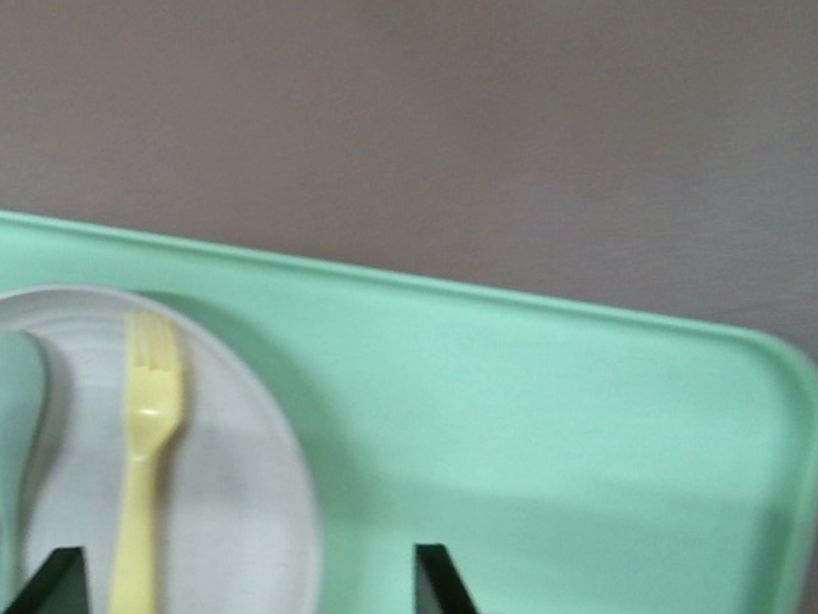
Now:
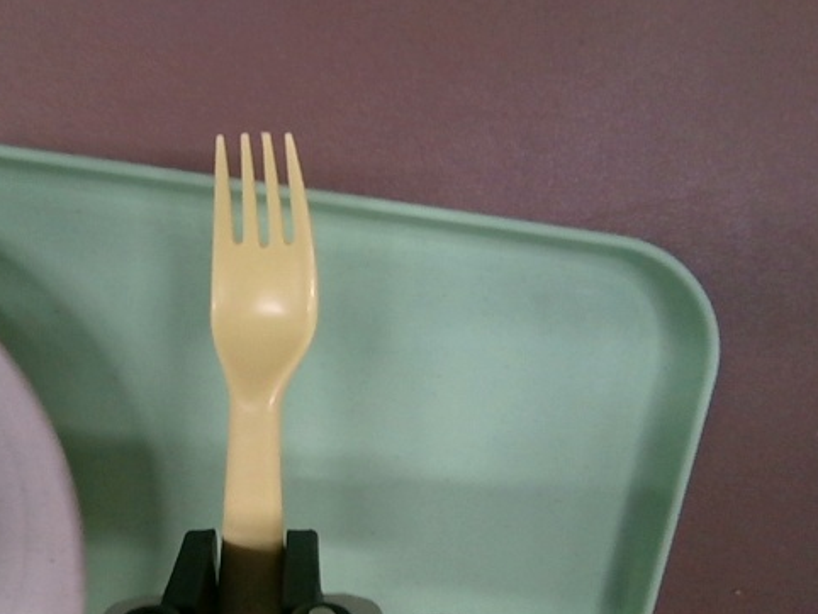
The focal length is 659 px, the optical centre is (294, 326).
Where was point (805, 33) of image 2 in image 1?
out of view
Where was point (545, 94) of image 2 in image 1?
[677, 219]
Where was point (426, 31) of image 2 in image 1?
[582, 173]
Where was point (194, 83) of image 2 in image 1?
[406, 210]
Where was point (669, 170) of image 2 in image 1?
[784, 277]
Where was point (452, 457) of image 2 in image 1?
[598, 498]
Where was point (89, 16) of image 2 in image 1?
[334, 164]
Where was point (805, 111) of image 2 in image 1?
out of view
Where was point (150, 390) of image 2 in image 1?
[361, 431]
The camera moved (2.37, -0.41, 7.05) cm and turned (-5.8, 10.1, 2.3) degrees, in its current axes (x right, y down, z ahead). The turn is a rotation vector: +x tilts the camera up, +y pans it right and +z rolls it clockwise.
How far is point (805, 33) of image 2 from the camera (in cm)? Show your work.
Same point in image 1: out of view, so can't triangulate
Estimated depth: about 17.6 cm
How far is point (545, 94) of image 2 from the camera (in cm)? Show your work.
Same point in image 1: (677, 219)
Lens distortion: small
With the camera's turn undone = (677, 219) rotated by (5.8, -10.1, -2.3) degrees = (536, 148)
Shift in y = 148 - 94 = 54 px
Pixels from centre = 148 - 326 = -178 px
Depth = (focal length * move down - pixels from centre * move ahead) / shift = (659 * (-0.41) - (-178) * 7.05) / 54 = (-270.19 - (-1254.9)) / 54 = 984.71 / 54 = 18.2 cm
